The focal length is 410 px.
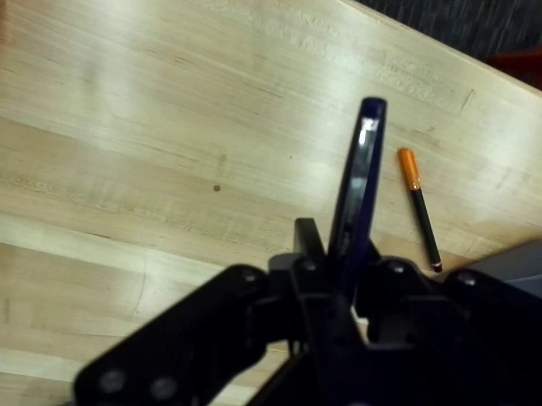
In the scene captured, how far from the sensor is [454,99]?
393 mm

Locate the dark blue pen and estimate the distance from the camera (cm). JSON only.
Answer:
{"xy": [359, 152], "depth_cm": 12.5}

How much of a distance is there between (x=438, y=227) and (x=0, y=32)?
422mm

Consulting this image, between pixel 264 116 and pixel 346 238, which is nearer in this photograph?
pixel 346 238

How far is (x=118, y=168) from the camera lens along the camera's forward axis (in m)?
0.342

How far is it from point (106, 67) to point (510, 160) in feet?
1.288

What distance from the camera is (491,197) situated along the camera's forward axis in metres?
0.439

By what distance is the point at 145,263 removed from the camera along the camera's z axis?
1.226 ft

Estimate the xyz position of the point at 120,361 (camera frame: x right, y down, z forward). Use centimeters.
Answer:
(-3.1, 3.3, 8.4)

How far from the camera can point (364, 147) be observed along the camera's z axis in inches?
4.88

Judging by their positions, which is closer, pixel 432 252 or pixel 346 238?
pixel 346 238

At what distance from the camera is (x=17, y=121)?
0.313 meters

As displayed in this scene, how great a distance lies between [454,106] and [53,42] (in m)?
0.348

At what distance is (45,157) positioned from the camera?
326 millimetres

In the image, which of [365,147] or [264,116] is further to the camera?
[264,116]

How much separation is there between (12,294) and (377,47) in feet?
1.262

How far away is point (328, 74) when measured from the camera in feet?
1.172

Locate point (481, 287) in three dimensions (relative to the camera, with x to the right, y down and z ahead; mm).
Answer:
(58, 24, 117)
